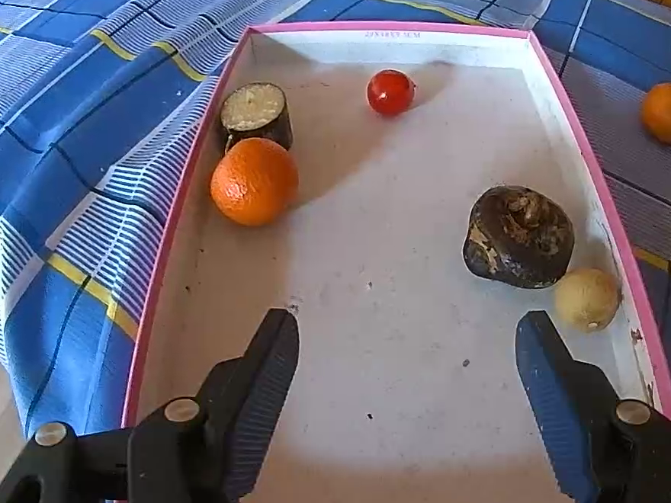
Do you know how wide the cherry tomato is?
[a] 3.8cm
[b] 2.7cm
b
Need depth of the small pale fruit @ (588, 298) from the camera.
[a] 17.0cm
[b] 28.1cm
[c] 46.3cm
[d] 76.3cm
a
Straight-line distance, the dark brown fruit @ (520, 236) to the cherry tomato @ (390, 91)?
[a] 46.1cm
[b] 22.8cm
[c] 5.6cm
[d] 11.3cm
d
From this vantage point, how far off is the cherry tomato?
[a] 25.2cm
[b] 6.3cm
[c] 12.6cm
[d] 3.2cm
a
